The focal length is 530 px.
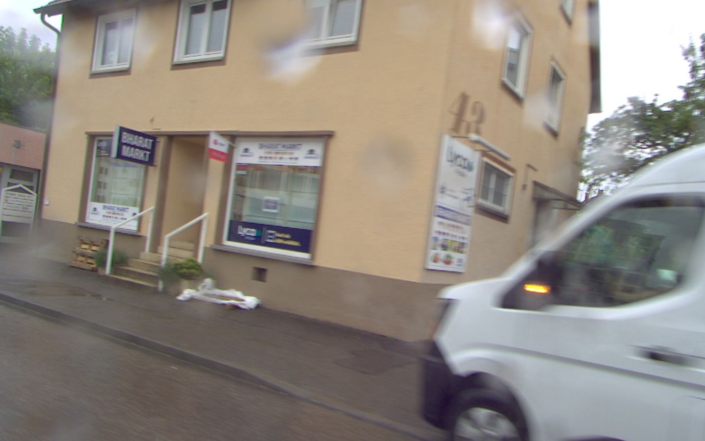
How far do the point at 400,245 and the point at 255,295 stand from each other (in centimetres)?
353

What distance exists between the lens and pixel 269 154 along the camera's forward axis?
11.2 metres

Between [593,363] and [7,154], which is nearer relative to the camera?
[593,363]

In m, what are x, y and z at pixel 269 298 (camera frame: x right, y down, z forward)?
(-1.63, 1.50, 10.60)

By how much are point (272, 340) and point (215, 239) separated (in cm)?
441

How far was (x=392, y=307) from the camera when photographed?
884 centimetres

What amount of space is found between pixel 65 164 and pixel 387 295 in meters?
11.4

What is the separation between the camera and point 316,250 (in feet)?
32.6

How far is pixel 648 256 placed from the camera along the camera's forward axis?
2897 millimetres

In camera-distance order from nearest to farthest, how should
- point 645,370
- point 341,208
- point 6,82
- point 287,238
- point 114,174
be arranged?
point 645,370
point 341,208
point 287,238
point 114,174
point 6,82

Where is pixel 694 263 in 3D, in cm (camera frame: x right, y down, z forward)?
(210, 25, 303)

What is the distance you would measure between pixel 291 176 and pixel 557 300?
27.5 ft

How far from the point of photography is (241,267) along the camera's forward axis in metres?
11.2

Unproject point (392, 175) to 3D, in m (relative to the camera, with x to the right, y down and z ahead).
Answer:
(0.70, -0.75, 9.13)

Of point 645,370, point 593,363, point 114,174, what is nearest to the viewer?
point 645,370

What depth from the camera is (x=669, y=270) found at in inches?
112

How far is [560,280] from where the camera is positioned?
335cm

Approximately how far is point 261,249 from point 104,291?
3249 millimetres

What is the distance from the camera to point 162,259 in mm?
12422

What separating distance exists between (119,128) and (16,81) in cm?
2356

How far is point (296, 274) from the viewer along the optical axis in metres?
10.2

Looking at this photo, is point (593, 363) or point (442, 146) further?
point (442, 146)

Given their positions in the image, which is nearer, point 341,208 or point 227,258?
point 341,208
